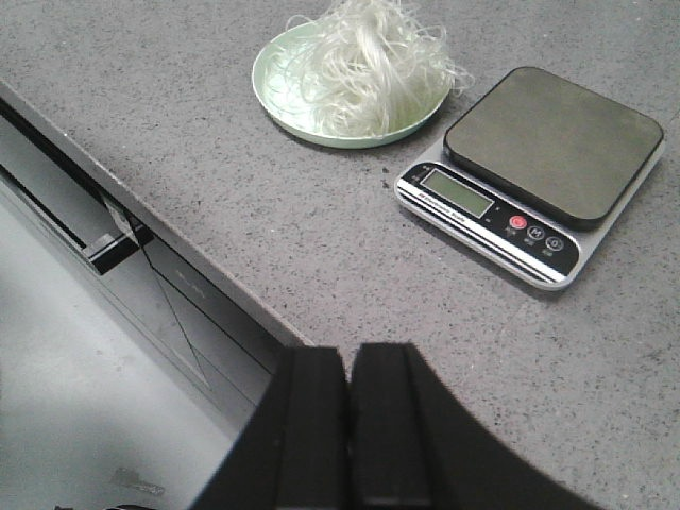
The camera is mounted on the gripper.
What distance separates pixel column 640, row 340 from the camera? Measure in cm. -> about 35.4 centimetres
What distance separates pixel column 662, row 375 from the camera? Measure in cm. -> about 33.9 centimetres
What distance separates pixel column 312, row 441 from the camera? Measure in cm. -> about 8.0 centimetres
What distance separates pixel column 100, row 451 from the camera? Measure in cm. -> about 112.7 centimetres
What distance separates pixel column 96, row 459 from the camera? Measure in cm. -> about 111.8 centimetres
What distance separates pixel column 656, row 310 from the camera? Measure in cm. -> about 36.8 centimetres
